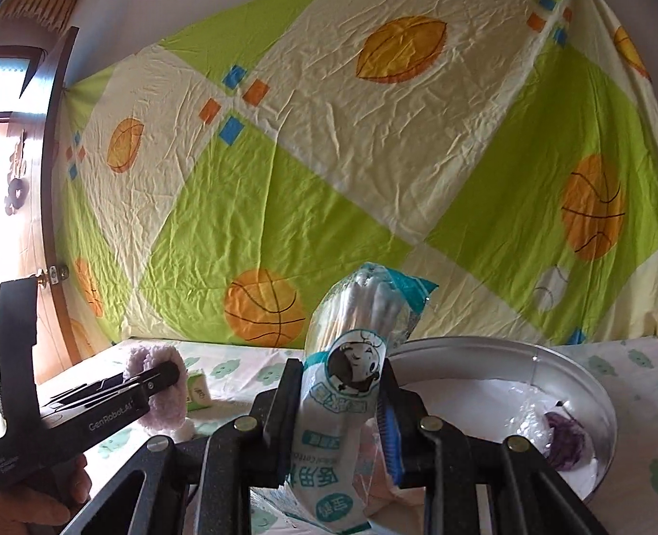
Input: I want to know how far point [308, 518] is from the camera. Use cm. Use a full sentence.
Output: Point [308, 518] lies at roughly 7.7 cm from the camera.
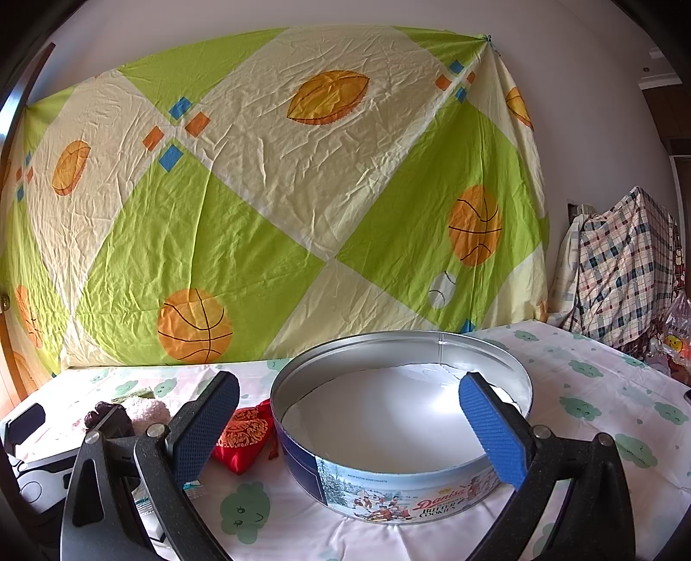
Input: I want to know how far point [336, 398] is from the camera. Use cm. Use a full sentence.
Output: Point [336, 398] lies at roughly 32.5 cm from the camera.
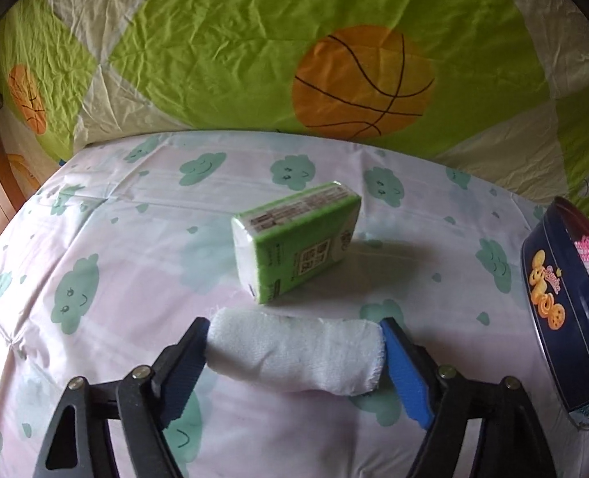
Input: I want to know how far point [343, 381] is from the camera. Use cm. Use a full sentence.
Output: Point [343, 381] lies at roughly 8.7 cm from the camera.
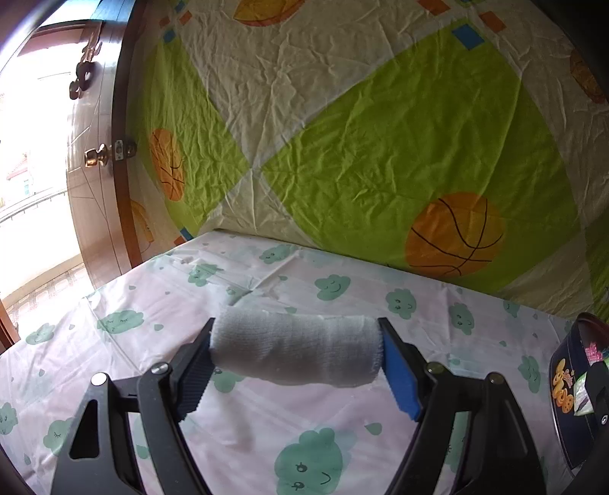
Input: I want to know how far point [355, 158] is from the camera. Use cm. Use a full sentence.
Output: Point [355, 158] lies at roughly 27.7 cm from the camera.
